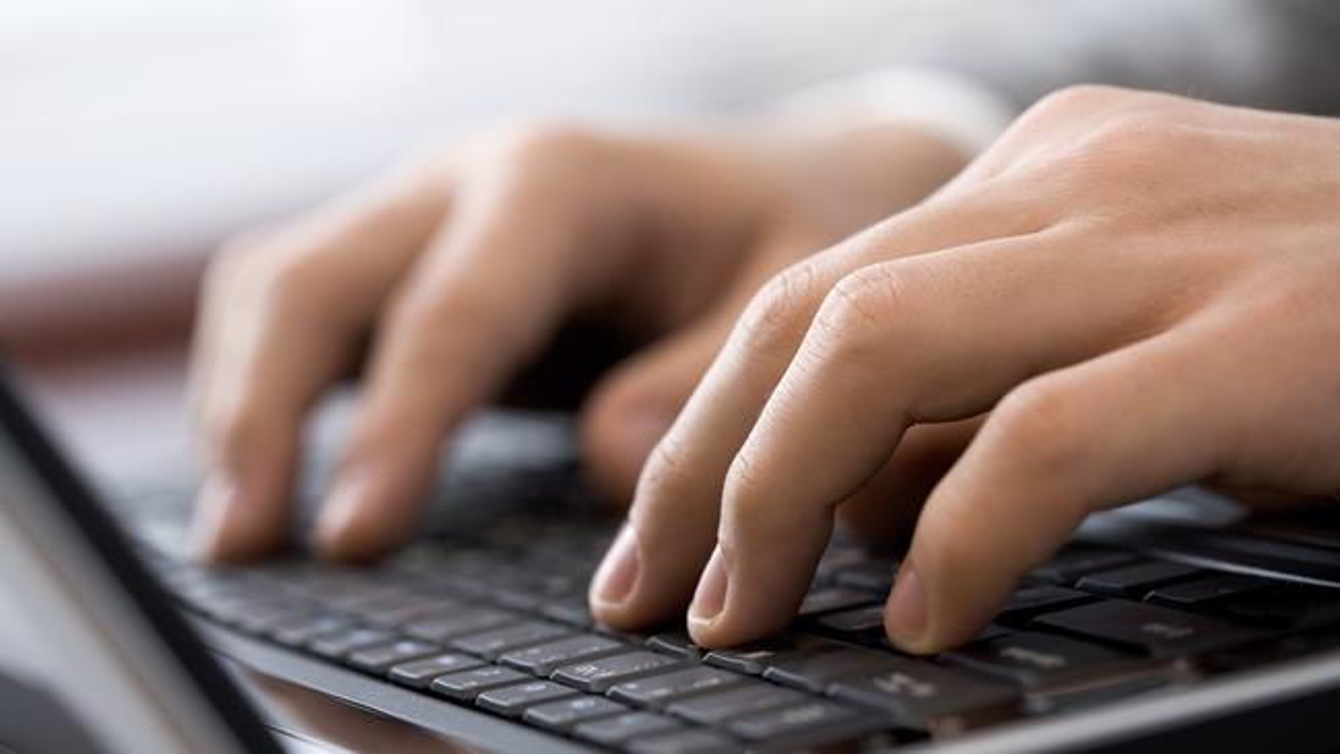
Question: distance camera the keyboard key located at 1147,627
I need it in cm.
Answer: roughly 37.1 cm

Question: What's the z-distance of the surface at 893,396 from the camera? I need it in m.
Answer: roughly 0.392 m

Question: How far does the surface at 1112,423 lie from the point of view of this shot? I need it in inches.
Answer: roughly 14.5 in

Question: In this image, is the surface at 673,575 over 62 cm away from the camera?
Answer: no

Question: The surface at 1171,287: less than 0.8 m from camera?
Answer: yes

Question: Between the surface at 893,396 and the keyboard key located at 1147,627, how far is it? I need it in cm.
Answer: roughly 4.9 cm

